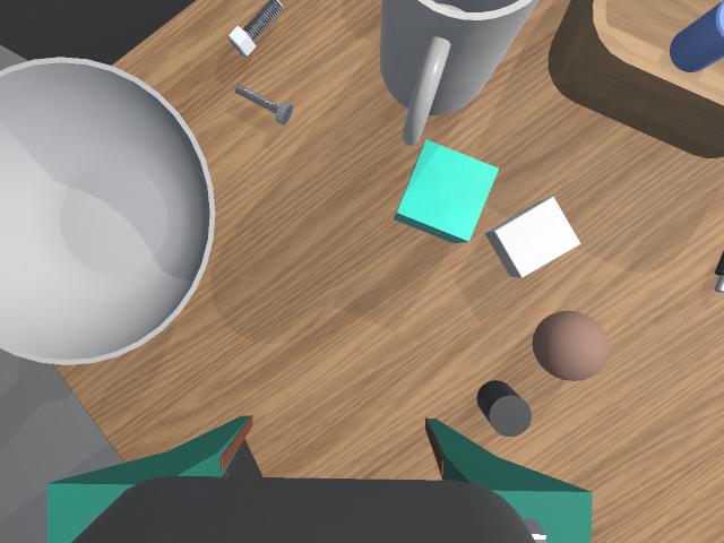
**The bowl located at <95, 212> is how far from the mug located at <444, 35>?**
24.6 centimeters

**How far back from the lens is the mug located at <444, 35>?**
18.3 centimeters

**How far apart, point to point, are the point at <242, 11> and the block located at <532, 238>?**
24.0 centimeters

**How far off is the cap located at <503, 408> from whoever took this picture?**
25.5 centimeters

